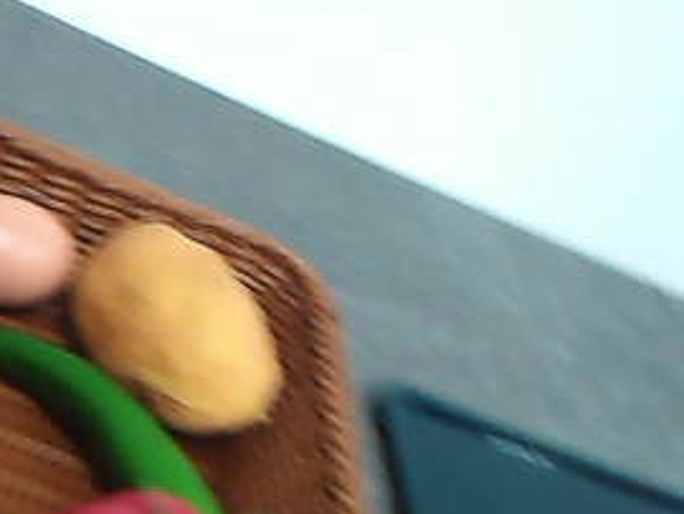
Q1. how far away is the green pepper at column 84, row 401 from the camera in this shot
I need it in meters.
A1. About 0.394 meters.

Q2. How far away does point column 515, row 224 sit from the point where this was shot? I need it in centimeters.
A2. About 87.4 centimeters.

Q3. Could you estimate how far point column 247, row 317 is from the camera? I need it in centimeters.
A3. About 43.1 centimeters.

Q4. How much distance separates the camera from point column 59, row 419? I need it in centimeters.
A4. About 40.5 centimeters.

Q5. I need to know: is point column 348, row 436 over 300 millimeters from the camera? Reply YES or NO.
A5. YES.

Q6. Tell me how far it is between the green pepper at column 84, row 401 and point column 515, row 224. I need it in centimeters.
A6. About 53.1 centimeters.

